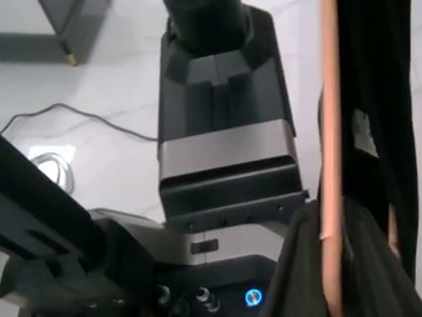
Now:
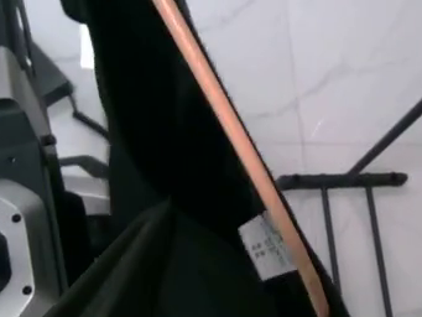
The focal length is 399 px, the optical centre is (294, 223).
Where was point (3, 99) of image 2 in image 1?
[283, 156]
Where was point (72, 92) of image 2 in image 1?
hidden
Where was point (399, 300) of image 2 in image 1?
out of view
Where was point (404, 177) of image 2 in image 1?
out of view
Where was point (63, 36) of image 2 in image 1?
hidden
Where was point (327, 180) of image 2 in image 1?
out of view
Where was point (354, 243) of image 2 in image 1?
out of view
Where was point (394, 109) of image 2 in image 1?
out of view
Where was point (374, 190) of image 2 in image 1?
out of view
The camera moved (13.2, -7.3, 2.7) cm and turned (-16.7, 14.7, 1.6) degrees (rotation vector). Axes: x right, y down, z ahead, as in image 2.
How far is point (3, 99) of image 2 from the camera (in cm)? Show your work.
Same point in image 1: (283, 156)
Lens distortion: too large to triangulate
Depth ≈ 32.7 cm
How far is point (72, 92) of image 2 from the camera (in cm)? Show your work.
Same point in image 1: hidden, so can't triangulate
Depth ≈ 103.2 cm
